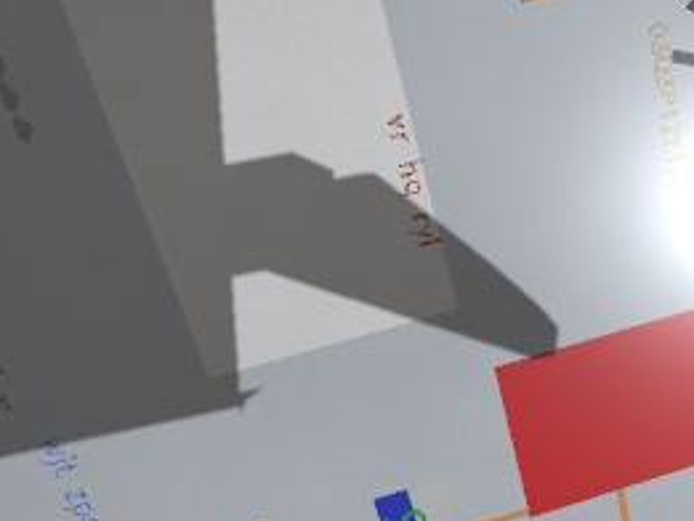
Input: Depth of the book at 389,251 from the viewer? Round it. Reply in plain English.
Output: The book at 389,251 sits about 13 cm away.
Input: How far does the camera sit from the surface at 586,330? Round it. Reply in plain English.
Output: Depth: 14 cm.
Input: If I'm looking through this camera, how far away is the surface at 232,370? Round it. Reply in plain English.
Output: I'd say 14 cm.
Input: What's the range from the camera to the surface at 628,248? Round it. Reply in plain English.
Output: That's 14 cm.
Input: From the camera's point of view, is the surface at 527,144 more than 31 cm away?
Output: No
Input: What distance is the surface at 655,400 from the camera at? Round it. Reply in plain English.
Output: About 15 cm from the camera.
